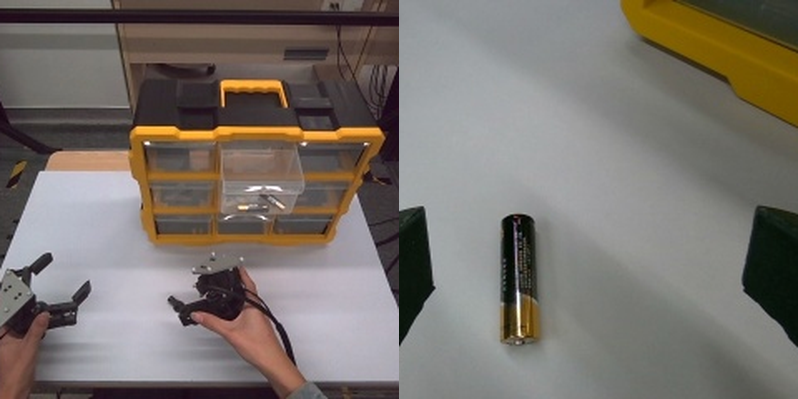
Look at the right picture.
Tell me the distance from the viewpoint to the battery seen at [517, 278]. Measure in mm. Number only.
133
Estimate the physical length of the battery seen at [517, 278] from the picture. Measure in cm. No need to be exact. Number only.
5
